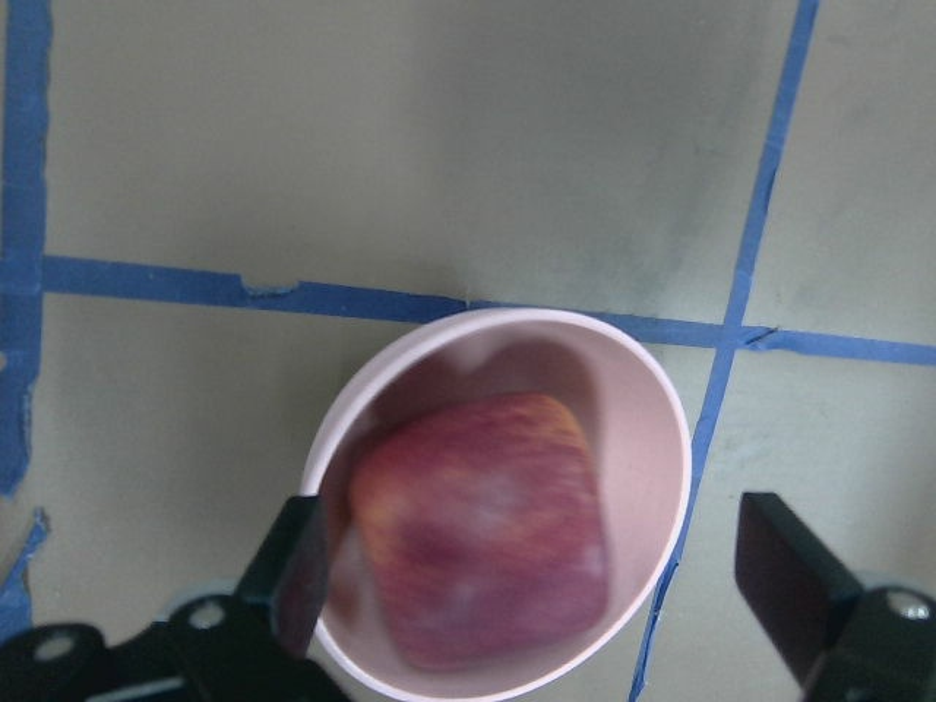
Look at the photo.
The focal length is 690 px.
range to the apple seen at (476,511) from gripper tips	24 millimetres.
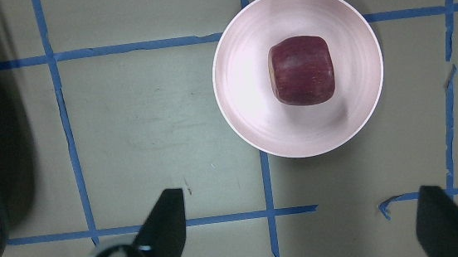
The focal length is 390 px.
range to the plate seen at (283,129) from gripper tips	312 millimetres.
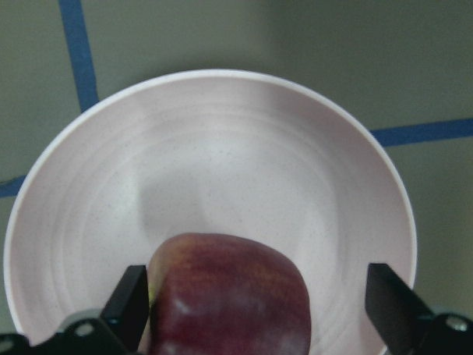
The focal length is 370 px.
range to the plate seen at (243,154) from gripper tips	60 millimetres.
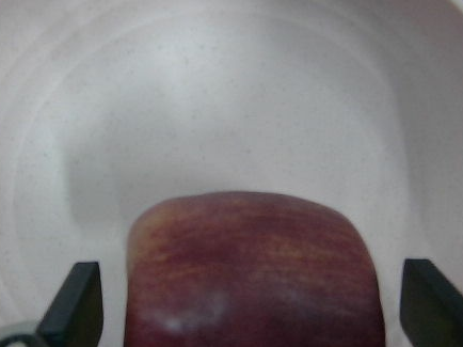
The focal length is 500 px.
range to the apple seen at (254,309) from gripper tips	43 millimetres.
